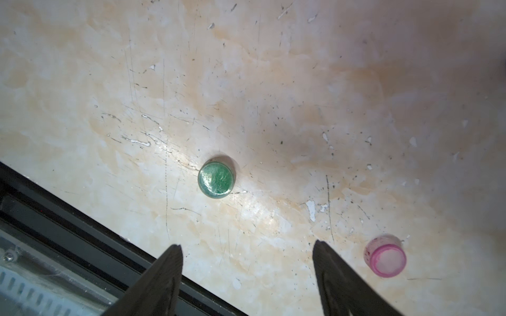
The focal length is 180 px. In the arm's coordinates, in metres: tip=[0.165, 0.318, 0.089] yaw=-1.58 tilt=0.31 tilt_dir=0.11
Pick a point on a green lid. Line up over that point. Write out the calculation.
Green lid: pixel (217, 176)
Where the gripper would land: (251, 195)
Gap right in the picture: about -0.029 m
Gap up in the picture: about 0.021 m
Picture right, in the arm's axes = (cos(yaw), sin(yaw)) = (cos(-1.58), sin(-1.58)) = (-0.009, -1.000)
Picture up, in the arm's axes = (-sin(yaw), cos(yaw)) = (1.000, -0.009)
Move = gap right * picture right + gap up * picture up = -0.029 * (-0.009, -1.000) + 0.021 * (1.000, -0.009) = (0.021, 0.029) m
Goal = tip + move = (0.165, 0.318) + (0.021, 0.029) = (0.186, 0.347) m
Length of the move = sqrt(0.021^2 + 0.029^2) = 0.036 m
Lined up before moving (within 0.02 m)? 0.036 >= 0.02, so no
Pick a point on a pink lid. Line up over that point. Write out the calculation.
Pink lid: pixel (386, 257)
Where the gripper would land: (251, 195)
Gap right in the picture: about 0.131 m
Gap up in the picture: about -0.054 m
Picture right, in the arm's axes = (cos(yaw), sin(yaw)) = (cos(-1.58), sin(-1.58)) = (-0.009, -1.000)
Picture up, in the arm's axes = (-sin(yaw), cos(yaw)) = (1.000, -0.009)
Move = gap right * picture right + gap up * picture up = 0.131 * (-0.009, -1.000) + (-0.054) * (1.000, -0.009) = (-0.055, -0.131) m
Goal = tip + move = (0.165, 0.318) + (-0.055, -0.131) = (0.110, 0.187) m
Length of the move = sqrt((-0.055)^2 + (-0.131)^2) = 0.142 m
Lined up before moving (within 0.02 m)? 0.142 >= 0.02, so no
